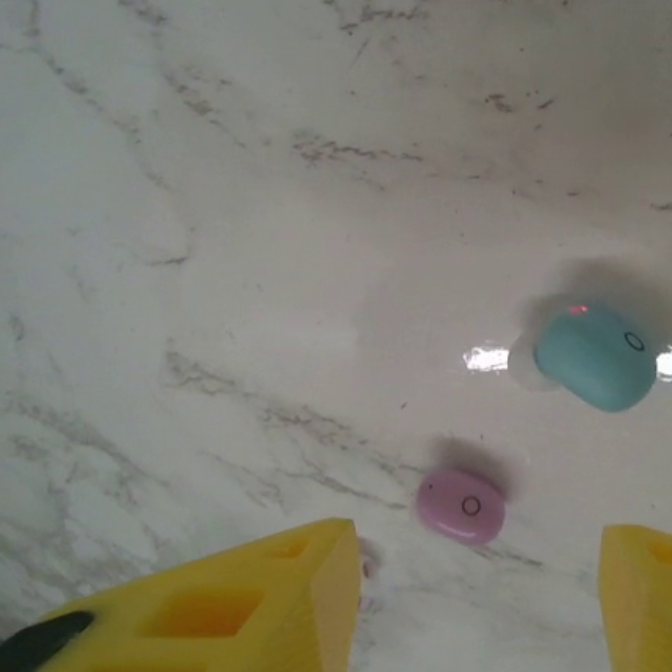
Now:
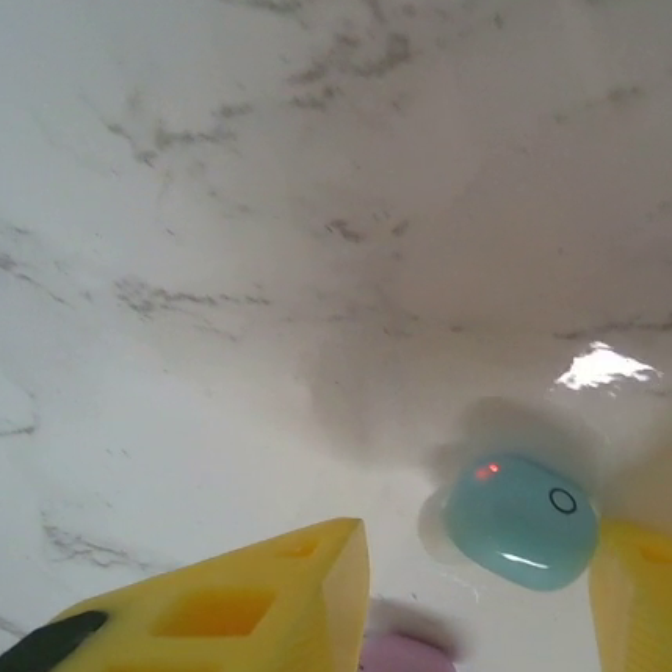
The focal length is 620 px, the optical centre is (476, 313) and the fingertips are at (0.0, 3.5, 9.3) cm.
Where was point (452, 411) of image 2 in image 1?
[556, 264]
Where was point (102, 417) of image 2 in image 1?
[248, 252]
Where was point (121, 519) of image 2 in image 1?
[239, 348]
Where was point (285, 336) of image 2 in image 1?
[427, 189]
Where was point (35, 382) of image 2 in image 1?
[197, 217]
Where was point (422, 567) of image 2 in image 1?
[497, 406]
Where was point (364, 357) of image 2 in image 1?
[490, 212]
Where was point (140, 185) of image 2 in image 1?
[337, 50]
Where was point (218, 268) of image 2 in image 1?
[385, 127]
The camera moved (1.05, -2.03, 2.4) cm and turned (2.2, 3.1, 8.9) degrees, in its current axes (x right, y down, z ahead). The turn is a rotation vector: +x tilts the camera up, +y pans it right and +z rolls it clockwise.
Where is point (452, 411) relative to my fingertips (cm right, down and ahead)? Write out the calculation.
Same point in image 1: (556, 264)
Lens distortion: small
Corrected for the turn = (556, 264) rotated by (-2.2, -3.1, -8.9) degrees = (515, 279)
Shift in y = 279 − 411 = -132 px
Pixels from centre = 279 − 313 = -34 px
Depth = (focal length × move down − pixels from centre × move ahead) ÷ shift = (620 × (-2.03) − (-34) × 2.4) ÷ (-132) = (-1258.6 − (-81.6)) ÷ (-132) = -1177 ÷ (-132) = 8.9 cm
Right of the camera = (x − centre x) × depth ÷ focal length = (452 − 476) × 8.9 ÷ 620 = -0.3 cm
Down from the camera = (y − centre y) × depth ÷ focal length = (411 − 313) × 8.9 ÷ 620 = 1.4 cm
Offset = (right, down, depth) − fingertips = (-0.3, 1.4, 8.9) − (0.0, 3.5, 9.3) = (-0.3, -2.1, -0.4) cm
Between the fingers? no
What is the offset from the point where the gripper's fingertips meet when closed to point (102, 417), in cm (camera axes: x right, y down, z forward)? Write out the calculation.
Same point in image 1: (248, 252)
Lens distortion: small
Corrected for the turn = (248, 252) rotated by (-2.2, -3.1, -8.9) degrees = (205, 314)
Shift in x = 205 − 102 = 103 px
Pixels from centre = 205 − 476 = -271 px
Depth = (focal length × move right − pixels from centre × move ahead) ÷ shift = (620 × 1.05 − (-271) × 2.4) ÷ 103 = (651 − (-650.4)) ÷ 103 = 1301.4 ÷ 103 = 12.6 cm
Right of the camera = (x − centre x) × depth ÷ focal length = (102 − 476) × 12.6 ÷ 620 = -7.6 cm
Down from the camera = (y − centre y) × depth ÷ focal length = (417 − 313) × 12.6 ÷ 620 = 2.1 cm
Offset = (right, down, depth) − fingertips = (-7.6, 2.1, 12.6) − (0.0, 3.5, 9.3) = (-7.6, -1.4, 3.3) cm
Between the fingers? no
